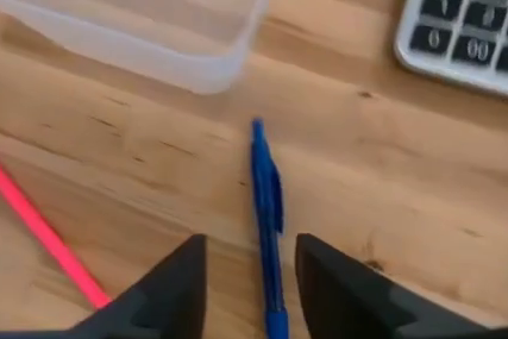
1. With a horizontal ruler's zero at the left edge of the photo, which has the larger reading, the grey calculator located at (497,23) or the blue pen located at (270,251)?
the grey calculator
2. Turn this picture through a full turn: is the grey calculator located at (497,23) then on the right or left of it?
right
